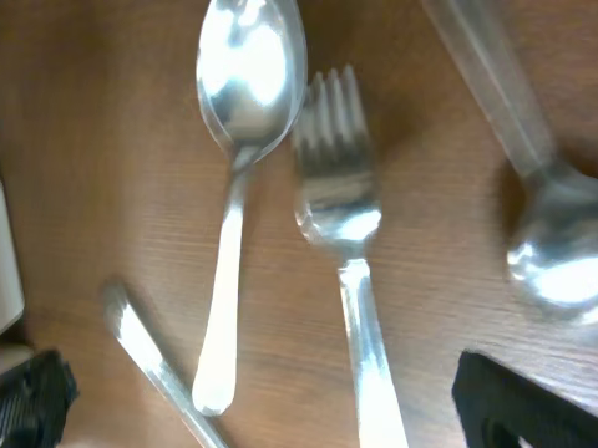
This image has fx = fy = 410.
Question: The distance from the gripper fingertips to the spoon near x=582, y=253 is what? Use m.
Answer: 0.124 metres

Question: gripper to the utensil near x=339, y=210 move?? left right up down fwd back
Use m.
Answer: 0.033 metres to the right, 0.006 metres up, 0.082 metres forward

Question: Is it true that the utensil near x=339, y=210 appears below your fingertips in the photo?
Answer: no

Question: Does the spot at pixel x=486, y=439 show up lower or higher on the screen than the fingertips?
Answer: lower

